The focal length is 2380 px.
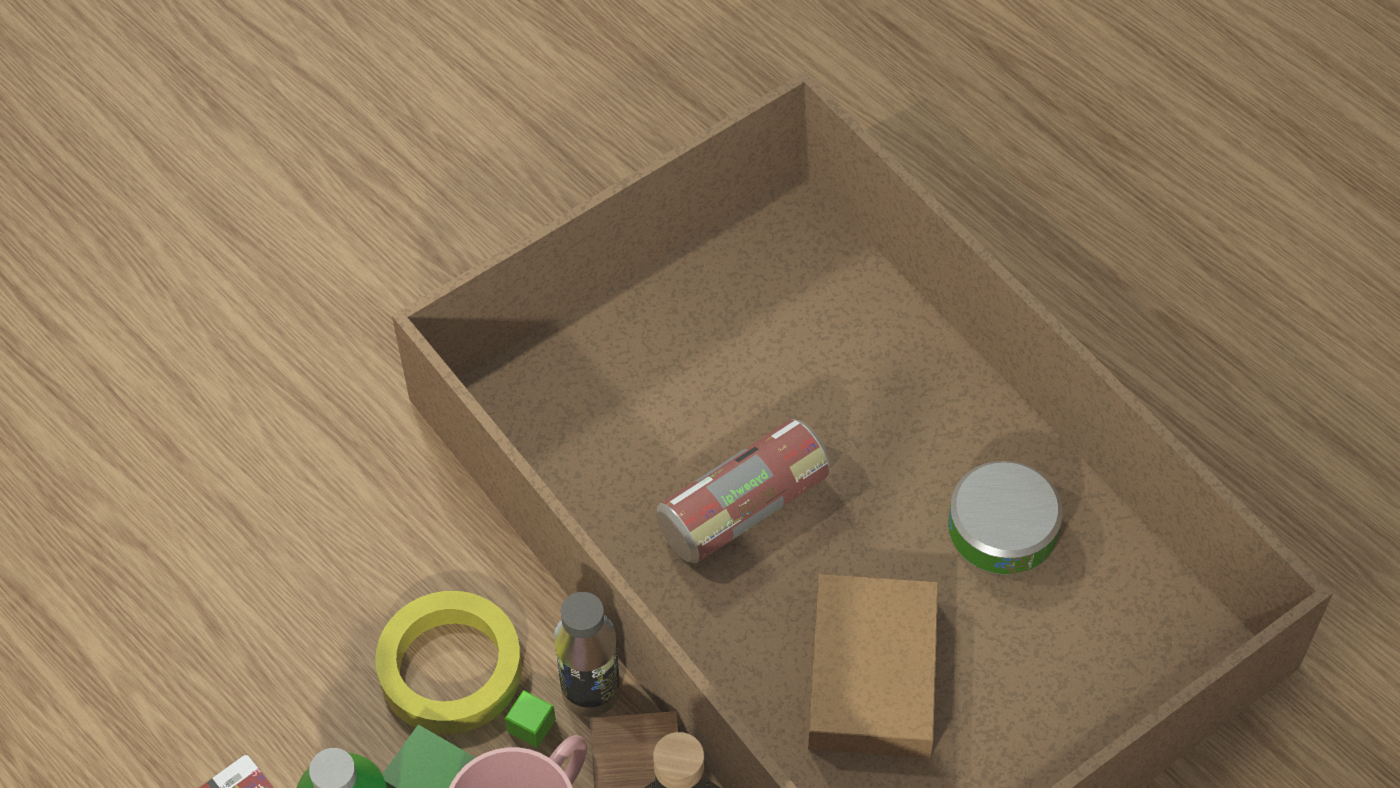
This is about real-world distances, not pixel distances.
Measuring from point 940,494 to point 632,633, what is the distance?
29.2 centimetres

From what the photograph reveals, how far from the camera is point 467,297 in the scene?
6.050 feet

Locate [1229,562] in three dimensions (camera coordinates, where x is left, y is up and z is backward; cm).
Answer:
(-39.1, -12.4, -176.1)

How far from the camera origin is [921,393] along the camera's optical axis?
1908 millimetres

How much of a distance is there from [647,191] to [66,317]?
49.3 centimetres

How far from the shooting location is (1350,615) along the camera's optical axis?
180.0 cm

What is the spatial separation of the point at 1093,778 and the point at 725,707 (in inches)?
10.01

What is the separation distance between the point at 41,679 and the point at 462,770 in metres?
0.358

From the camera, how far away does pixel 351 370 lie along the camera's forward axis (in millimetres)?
1929

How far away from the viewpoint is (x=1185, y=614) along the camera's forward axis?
179.9 centimetres

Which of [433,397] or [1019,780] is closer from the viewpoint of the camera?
[1019,780]

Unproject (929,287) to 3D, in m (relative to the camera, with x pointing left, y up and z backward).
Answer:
(-0.187, 0.087, -1.940)

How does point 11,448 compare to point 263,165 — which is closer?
point 11,448

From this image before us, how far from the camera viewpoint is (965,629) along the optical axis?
179.4 centimetres

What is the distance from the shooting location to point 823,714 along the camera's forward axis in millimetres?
1723

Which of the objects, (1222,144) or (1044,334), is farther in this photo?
(1222,144)

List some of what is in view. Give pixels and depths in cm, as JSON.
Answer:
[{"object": "bottle", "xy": [587, 656], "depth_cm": 168.4}]

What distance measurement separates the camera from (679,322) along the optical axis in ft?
6.390
